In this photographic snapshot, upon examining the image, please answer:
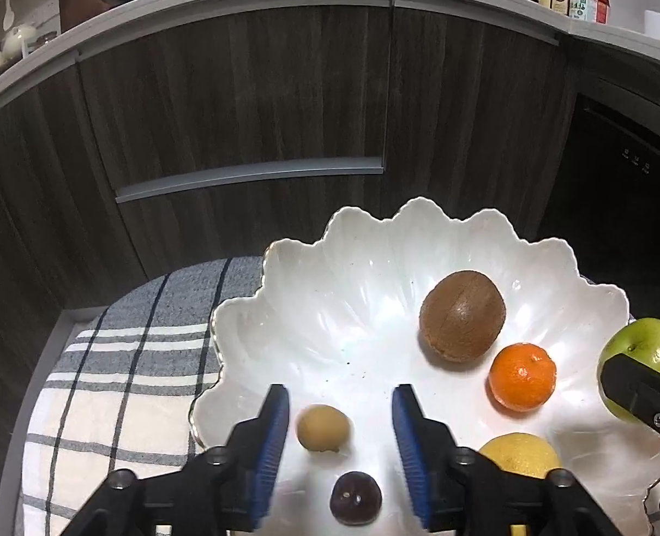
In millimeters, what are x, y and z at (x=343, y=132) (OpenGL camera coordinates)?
(25, 263, -612)

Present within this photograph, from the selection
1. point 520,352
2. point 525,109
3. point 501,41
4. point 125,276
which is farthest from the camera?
point 125,276

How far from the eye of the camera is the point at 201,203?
67.5cm

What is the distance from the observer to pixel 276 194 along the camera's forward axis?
2.230 feet

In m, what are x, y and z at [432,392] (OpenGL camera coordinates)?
(0.068, -0.081, -0.203)

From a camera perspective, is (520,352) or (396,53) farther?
(396,53)

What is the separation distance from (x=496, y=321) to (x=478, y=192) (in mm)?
591

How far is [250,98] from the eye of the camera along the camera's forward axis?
55.2 centimetres

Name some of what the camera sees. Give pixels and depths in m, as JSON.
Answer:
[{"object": "dark round fruit", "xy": [355, 498], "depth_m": 0.134}, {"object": "checked cloth", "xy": [126, 374], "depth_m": 0.223}, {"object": "orange mandarin", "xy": [523, 377], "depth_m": 0.170}, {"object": "small tan fruit", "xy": [323, 427], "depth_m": 0.143}, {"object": "yellow lemon", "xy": [519, 456], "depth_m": 0.118}, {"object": "brown kiwi", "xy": [462, 315], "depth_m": 0.196}]

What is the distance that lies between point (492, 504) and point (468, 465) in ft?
0.050

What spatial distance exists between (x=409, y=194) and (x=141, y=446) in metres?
0.665

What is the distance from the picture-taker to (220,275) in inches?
12.21

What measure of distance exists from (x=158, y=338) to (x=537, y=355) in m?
0.285

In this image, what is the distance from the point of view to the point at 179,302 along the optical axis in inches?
11.16

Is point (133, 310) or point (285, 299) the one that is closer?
point (285, 299)

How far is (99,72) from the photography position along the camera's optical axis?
45.4cm

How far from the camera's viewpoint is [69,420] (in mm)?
186

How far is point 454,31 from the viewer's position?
47.3 cm
